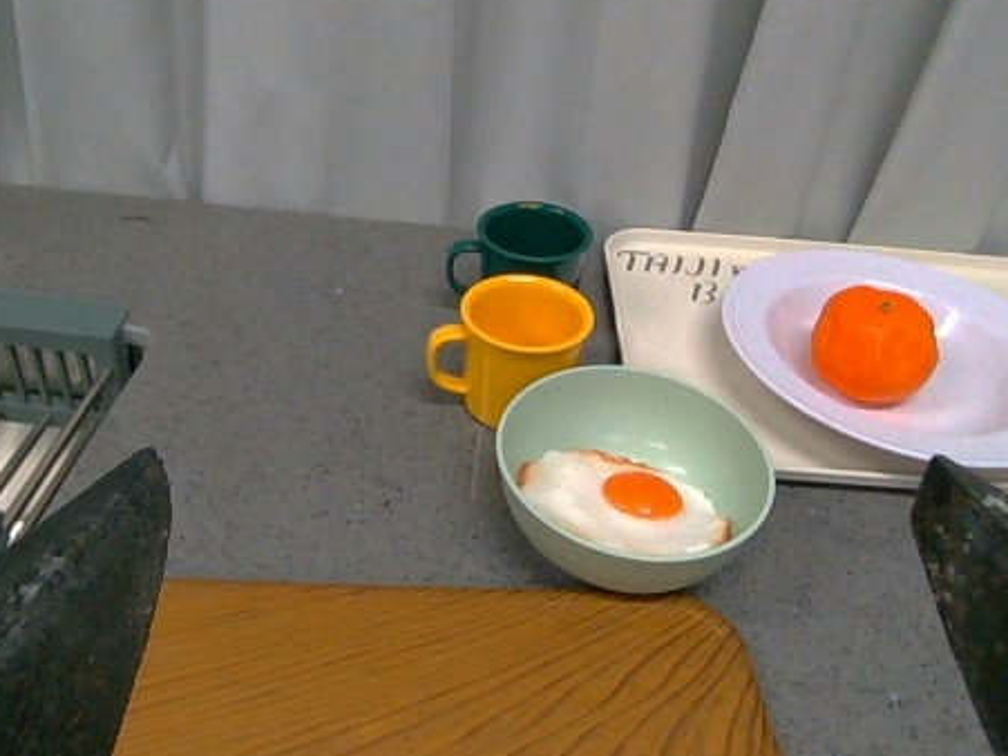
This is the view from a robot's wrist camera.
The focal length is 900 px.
[request] Measured from the camera's view, what's the offset of the bowl seen at (660,419) from the yellow mug seen at (526,327) in left/right, up/down and forward/back?
[reply] Right by 6.8 centimeters, down by 4.9 centimeters, back by 5.2 centimeters.
[request] Would the tray seen at (298,710) need to be nudged right or left to be horizontally centred in the image?
[reply] Right.
[request] For the bowl seen at (660,419) to reach the green mug seen at (526,238), which vertical direction in the image does it need to move?
[reply] Up.
